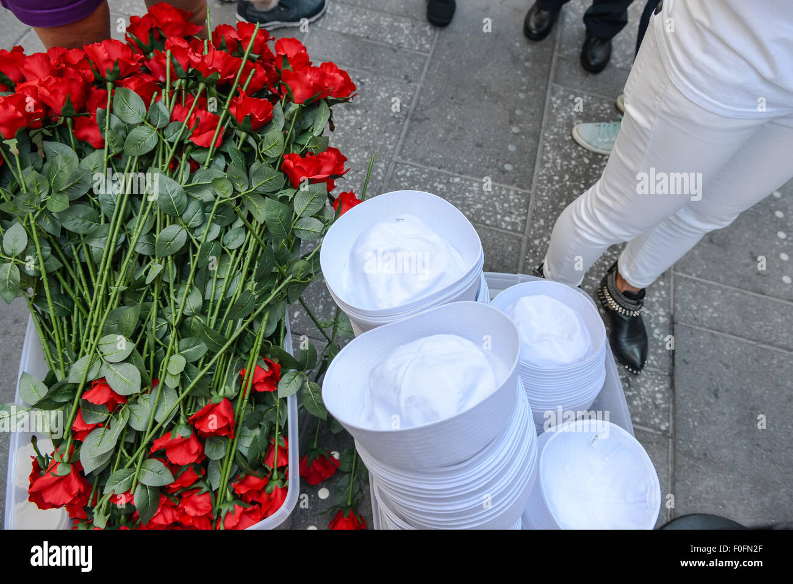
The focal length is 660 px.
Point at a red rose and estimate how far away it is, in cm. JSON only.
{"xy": [315, 168], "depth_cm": 96.3}
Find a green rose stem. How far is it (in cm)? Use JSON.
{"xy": [241, 409], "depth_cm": 88.9}
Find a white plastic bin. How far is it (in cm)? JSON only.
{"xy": [60, 517], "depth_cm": 90.0}
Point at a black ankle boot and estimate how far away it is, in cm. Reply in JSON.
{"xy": [625, 322], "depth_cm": 149.6}
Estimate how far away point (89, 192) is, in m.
0.954
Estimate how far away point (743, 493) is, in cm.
136.5
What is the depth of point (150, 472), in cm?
84.0
